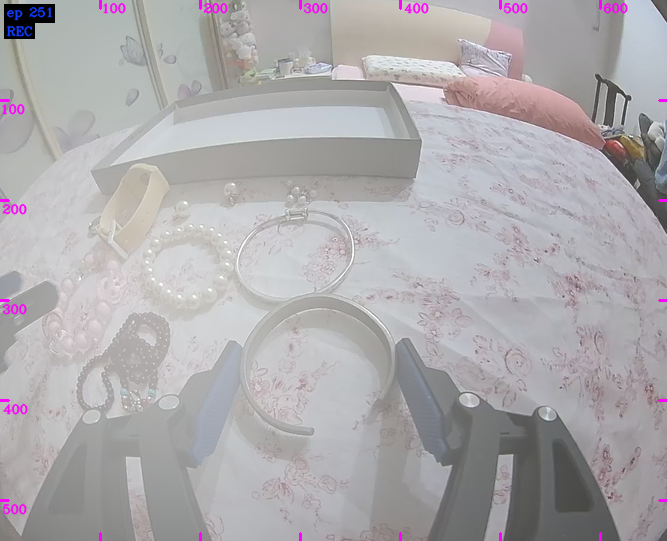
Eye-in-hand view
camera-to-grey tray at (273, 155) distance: 8.0 inches
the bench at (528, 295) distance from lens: 5.5 inches
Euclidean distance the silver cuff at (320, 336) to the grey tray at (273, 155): 5.7 inches
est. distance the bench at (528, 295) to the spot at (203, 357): 7.2 inches
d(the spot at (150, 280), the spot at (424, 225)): 6.9 inches
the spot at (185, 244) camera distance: 7.0 inches
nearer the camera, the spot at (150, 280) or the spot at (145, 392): The spot at (145, 392)
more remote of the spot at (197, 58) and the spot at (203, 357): The spot at (197, 58)
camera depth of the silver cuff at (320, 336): 5.2 inches
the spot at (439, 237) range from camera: 6.8 inches
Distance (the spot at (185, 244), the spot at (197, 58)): 80.3 inches
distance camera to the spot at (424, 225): 7.1 inches
